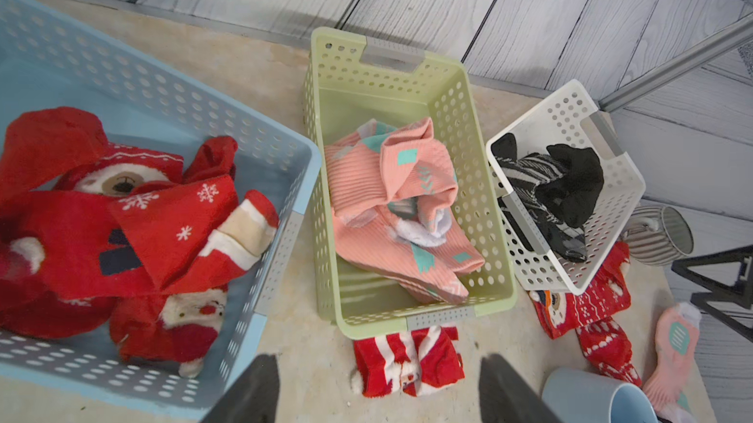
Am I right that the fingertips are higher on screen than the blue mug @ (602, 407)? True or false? True.
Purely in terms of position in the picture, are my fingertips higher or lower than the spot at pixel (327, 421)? The fingertips are higher in the picture.
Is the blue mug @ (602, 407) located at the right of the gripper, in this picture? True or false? True
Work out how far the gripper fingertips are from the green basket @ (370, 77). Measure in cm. Looks like 36.1 centimeters.
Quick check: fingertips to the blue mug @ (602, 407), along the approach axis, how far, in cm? Around 15.1 centimeters to go.
